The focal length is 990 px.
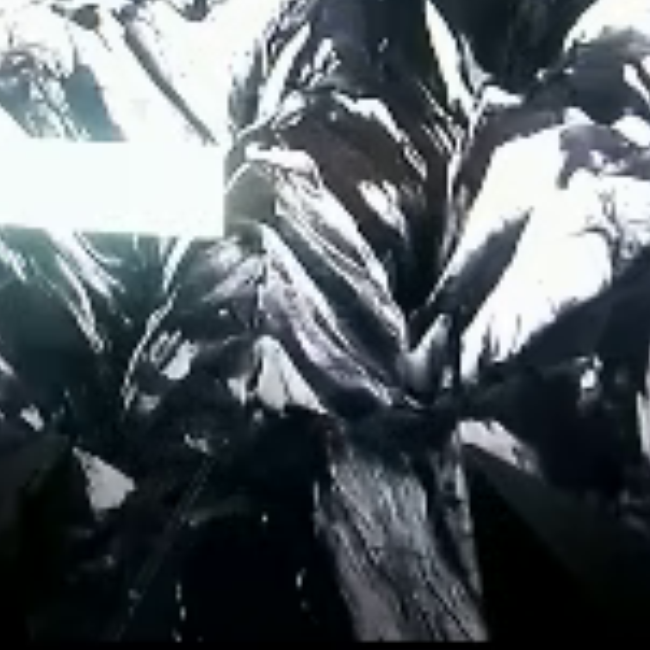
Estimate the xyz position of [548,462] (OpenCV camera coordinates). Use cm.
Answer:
(6.9, 4.3, 31.1)

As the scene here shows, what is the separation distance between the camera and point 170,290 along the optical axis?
0.308 m

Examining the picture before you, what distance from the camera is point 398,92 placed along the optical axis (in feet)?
0.924

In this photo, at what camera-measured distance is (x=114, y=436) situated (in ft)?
1.067

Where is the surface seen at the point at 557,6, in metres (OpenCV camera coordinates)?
(0.062, -0.085, 0.271)

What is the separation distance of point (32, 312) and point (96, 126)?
0.065 m

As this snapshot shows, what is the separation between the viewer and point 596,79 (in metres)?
0.276

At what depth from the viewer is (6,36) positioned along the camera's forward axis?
28.8cm

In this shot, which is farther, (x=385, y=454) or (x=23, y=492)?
(x=385, y=454)

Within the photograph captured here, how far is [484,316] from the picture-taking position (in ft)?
0.983

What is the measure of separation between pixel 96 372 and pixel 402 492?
10.7cm

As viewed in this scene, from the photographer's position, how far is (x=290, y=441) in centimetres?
31.9

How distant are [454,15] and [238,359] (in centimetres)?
12.0

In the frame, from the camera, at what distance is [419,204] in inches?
11.46

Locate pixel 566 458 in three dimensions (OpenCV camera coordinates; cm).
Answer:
(7.4, 4.1, 31.0)

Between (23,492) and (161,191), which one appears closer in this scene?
(23,492)

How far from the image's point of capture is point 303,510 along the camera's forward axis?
0.326 m

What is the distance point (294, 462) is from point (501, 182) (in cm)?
11.0

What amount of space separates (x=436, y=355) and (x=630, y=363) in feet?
0.183

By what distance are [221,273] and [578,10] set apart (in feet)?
0.408
